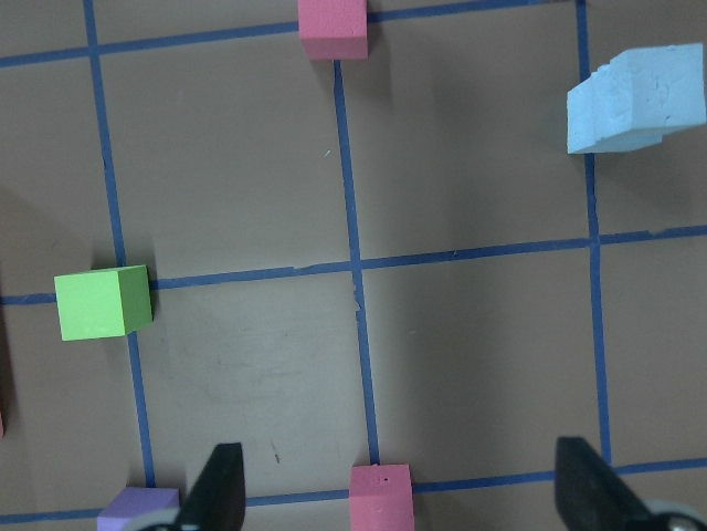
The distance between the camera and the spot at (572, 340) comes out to 0.52 metres.
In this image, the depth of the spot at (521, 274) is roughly 0.52 metres.
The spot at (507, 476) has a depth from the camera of 0.54 metres.
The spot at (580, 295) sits 0.52 metres from the camera.
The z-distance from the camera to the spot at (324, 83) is 0.51 metres.
